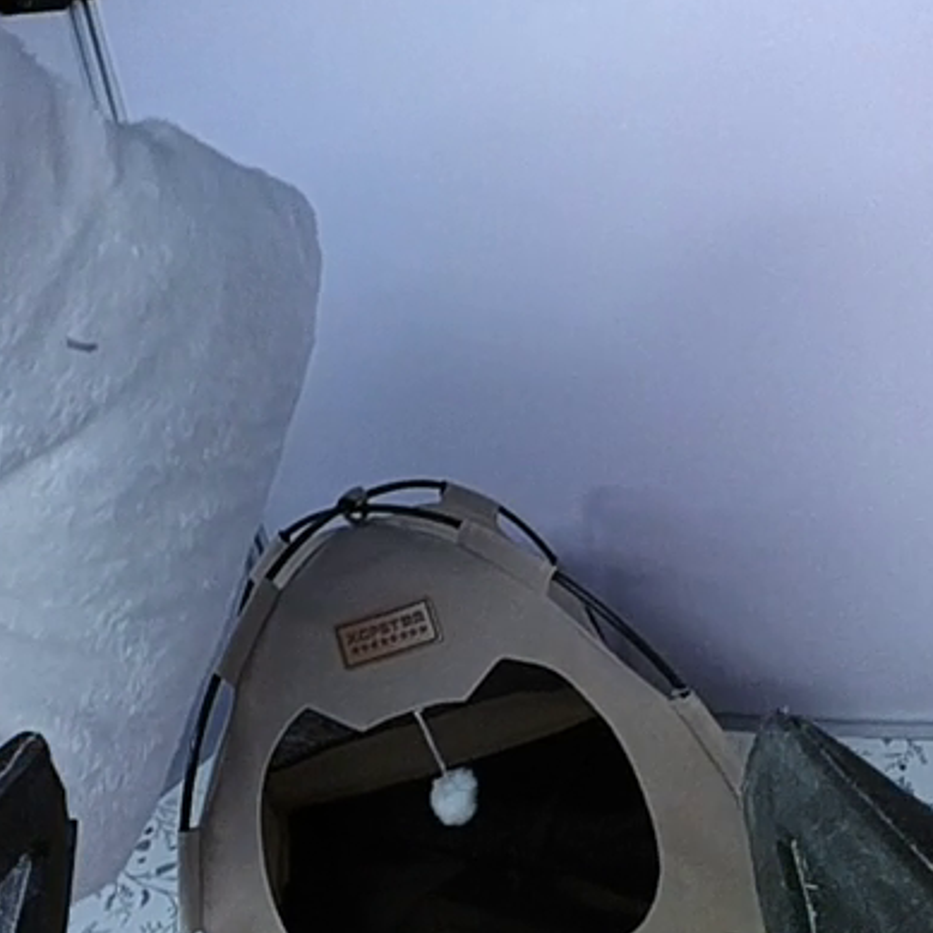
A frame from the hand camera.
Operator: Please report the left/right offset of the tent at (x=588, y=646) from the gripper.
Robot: right 116 mm
